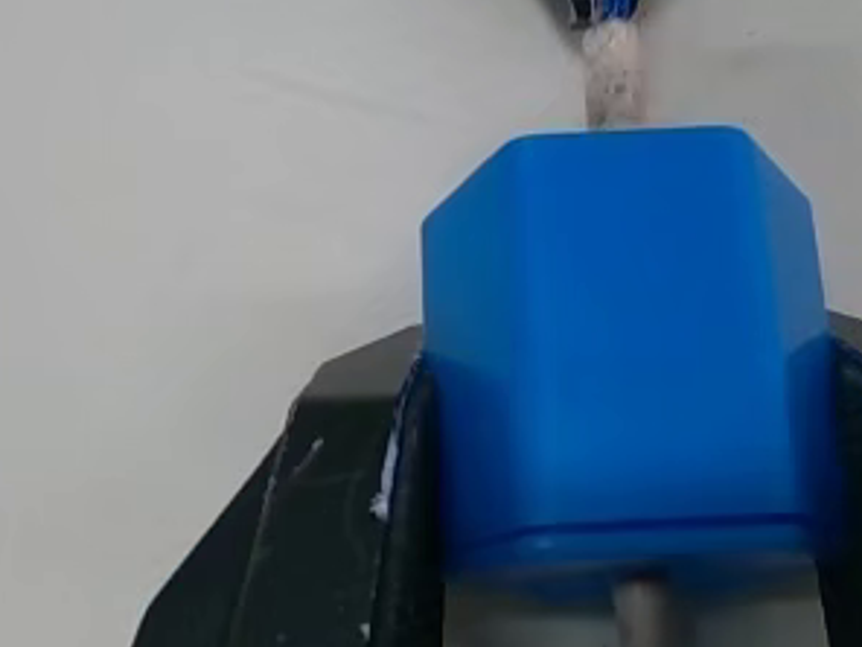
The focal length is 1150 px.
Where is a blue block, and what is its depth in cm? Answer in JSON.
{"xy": [630, 365], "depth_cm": 7.7}
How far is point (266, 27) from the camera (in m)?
0.12
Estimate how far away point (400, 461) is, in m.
0.07
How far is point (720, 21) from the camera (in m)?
0.11
